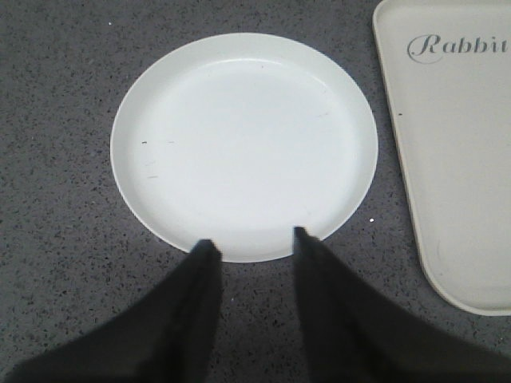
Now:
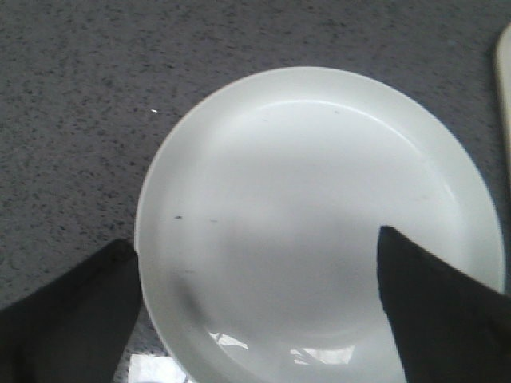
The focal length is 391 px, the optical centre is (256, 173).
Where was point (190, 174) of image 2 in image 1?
[152, 112]
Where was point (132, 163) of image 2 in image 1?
[108, 111]
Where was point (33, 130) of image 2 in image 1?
[32, 95]
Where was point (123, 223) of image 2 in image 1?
[101, 152]
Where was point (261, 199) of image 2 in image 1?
[207, 127]
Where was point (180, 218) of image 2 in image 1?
[145, 142]
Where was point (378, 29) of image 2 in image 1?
[290, 15]
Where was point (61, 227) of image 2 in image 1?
[54, 157]
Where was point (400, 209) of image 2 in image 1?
[312, 125]
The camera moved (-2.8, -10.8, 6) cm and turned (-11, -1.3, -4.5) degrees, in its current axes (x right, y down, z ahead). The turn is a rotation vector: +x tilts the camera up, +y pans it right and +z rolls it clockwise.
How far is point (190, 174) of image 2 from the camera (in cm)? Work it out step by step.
In image 1: (152, 112)
Lens distortion: small
Without the rotation = (152, 112) rotated by (11, 1.3, 4.5) degrees = (165, 24)
Disparity in y = 24 − 174 = -150 px
Pixels from centre = 24 − 173 = -149 px
Depth = (focal length × move down − pixels from centre × move ahead) ÷ disparity = (391 × (-10.8) − (-149) × 6) ÷ (-150) = (-4222.8 − (-894)) ÷ (-150) = -3328.8 ÷ (-150) = 22.2 cm
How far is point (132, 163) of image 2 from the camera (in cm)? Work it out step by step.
In image 1: (108, 111)
Lens distortion: small
Without the rotation = (108, 111) rotated by (11, 1.3, 4.5) degrees = (119, 20)
Disparity in y = 20 − 163 = -143 px
Pixels from centre = 20 − 173 = -153 px
Depth = (focal length × move down − pixels from centre × move ahead) ÷ disparity = (391 × (-10.8) − (-153) × 6) ÷ (-143) = (-4222.8 − (-918)) ÷ (-143) = -3304.8 ÷ (-143) = 23.1 cm
